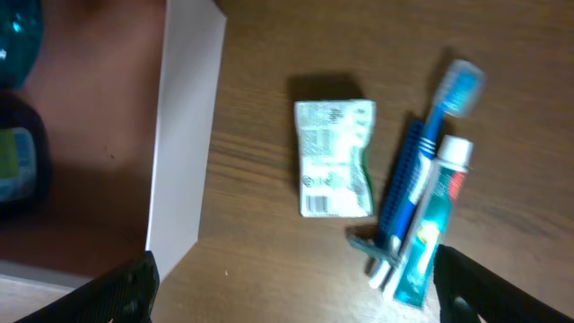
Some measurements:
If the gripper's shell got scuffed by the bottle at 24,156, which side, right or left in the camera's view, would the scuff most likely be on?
Left
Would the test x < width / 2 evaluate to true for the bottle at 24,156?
Yes
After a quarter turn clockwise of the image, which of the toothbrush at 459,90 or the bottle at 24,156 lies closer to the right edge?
The toothbrush
